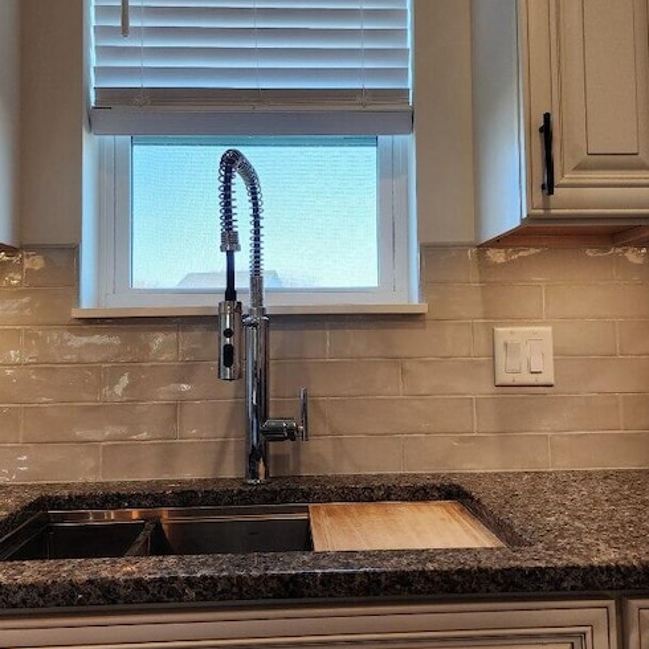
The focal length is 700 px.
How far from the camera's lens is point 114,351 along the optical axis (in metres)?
1.39

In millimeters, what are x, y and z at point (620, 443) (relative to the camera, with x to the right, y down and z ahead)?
(597, 238, 1427)

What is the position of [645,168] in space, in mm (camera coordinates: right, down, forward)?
(530, -257, 1146)

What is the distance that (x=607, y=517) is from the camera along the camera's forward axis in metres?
1.07

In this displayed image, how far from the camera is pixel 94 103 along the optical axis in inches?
57.7

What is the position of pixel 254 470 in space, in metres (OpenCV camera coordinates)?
(-0.13, 0.27, 1.32)

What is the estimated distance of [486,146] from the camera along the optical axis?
1354mm

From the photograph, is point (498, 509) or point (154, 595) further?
point (498, 509)

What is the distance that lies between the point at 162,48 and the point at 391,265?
68 cm

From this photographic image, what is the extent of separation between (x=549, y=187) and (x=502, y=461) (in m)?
0.58

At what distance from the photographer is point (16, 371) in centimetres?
137

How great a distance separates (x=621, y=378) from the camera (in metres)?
1.43

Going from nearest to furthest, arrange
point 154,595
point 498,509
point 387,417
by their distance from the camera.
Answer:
point 154,595 → point 498,509 → point 387,417

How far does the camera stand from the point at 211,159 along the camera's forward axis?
1.54m

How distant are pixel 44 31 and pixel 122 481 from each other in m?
0.93

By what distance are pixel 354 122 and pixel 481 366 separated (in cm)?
59

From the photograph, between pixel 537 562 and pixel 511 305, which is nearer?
pixel 537 562

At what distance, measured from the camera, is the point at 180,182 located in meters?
1.54

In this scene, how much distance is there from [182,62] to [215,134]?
0.56 ft

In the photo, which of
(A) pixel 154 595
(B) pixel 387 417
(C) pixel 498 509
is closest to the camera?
(A) pixel 154 595

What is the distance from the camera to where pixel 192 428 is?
55.0 inches

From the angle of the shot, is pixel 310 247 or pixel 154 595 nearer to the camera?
pixel 154 595

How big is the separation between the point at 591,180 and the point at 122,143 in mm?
973
